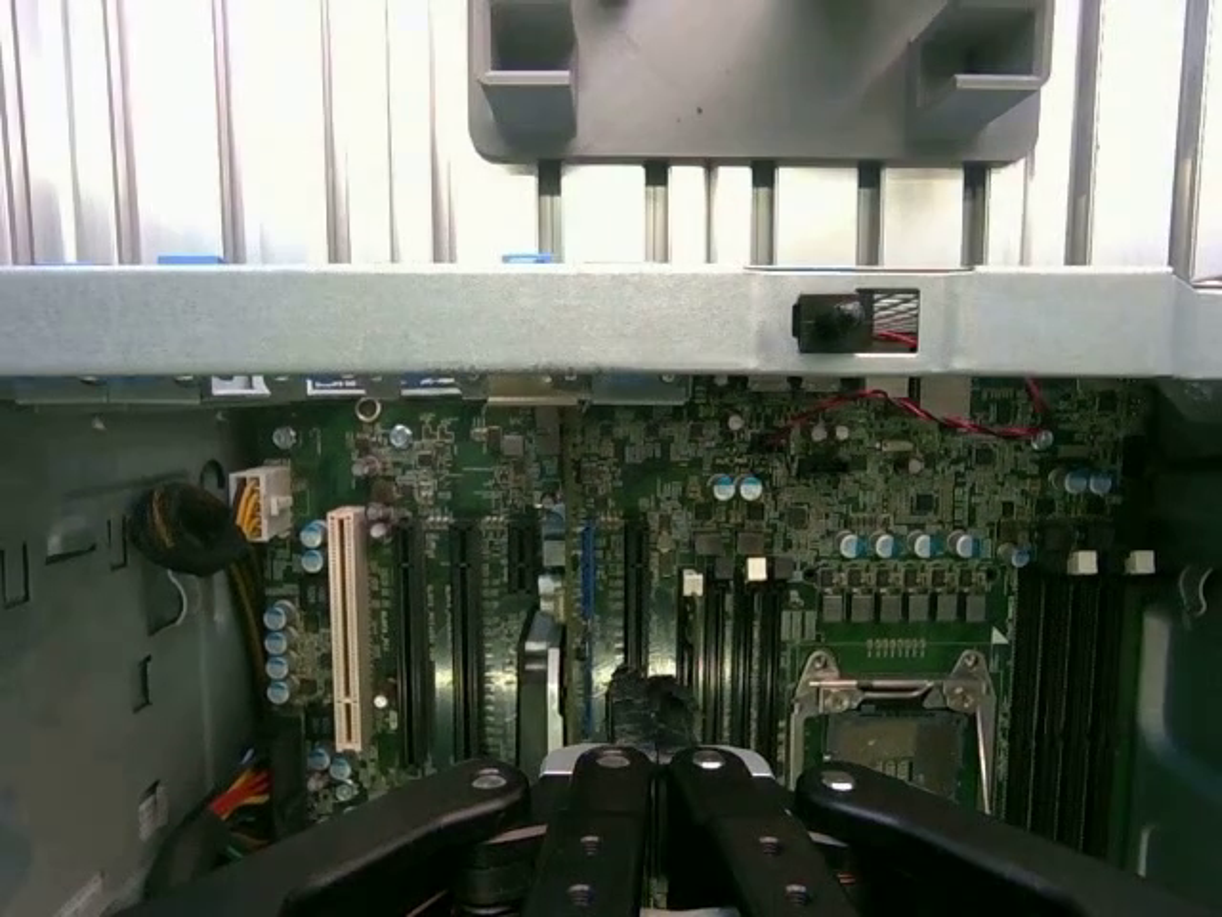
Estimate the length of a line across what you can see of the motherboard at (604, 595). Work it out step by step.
Actual size: about 27.5 cm
Edge pixels: (267, 599), (1018, 592)
Size in pixels = sqrt((1018 - 267)^2 + (599 - 592)^2) = 751 px
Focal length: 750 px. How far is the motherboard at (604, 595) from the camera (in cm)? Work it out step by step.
Depth = focal length * actual size / size in pixels = 750 * 27.5 / 751 = 27.5 cm
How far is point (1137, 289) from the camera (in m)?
0.115
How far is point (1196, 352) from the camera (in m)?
0.128
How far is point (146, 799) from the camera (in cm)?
21.7
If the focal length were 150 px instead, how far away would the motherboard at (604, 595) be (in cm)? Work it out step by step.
Depth = focal length * actual size / size in pixels = 150 * 27.5 / 751 = 5.5 cm
